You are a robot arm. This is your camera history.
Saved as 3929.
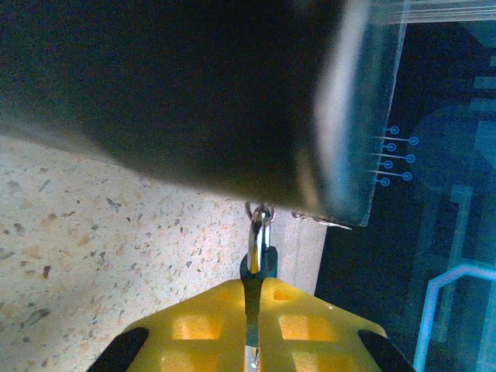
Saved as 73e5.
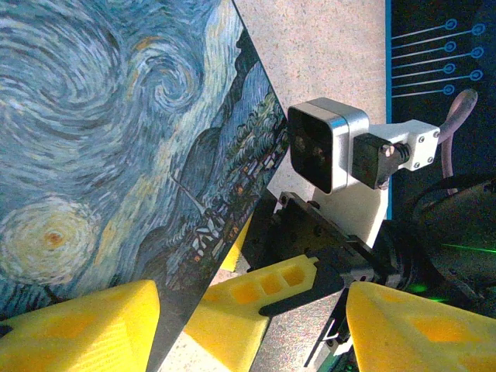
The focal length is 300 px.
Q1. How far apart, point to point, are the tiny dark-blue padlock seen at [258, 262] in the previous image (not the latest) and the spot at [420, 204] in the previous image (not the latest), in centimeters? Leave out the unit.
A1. 60.9

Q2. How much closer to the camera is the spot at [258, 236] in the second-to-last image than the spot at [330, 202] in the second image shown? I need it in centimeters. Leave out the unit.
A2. 8.3

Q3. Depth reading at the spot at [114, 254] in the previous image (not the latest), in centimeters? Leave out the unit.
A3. 10.0

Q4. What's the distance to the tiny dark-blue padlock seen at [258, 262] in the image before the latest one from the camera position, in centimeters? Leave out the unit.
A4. 9.6

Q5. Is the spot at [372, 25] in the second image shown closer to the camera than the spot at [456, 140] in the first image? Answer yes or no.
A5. Yes

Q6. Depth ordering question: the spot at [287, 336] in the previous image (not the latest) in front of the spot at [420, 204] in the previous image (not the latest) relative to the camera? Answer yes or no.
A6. Yes

